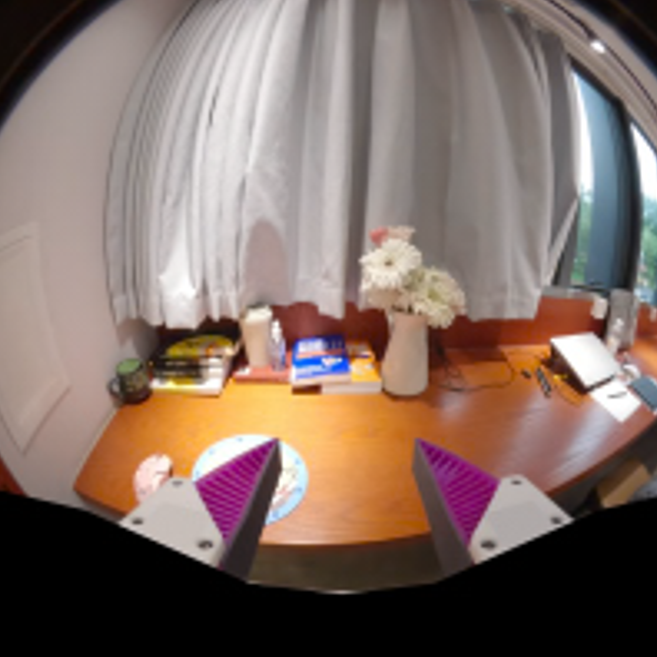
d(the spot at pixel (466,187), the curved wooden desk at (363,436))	65.7 centimeters
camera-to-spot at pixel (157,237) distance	54.3 centimeters
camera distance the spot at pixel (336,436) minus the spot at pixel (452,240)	-14.4 centimeters
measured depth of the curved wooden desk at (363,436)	56.9 centimeters
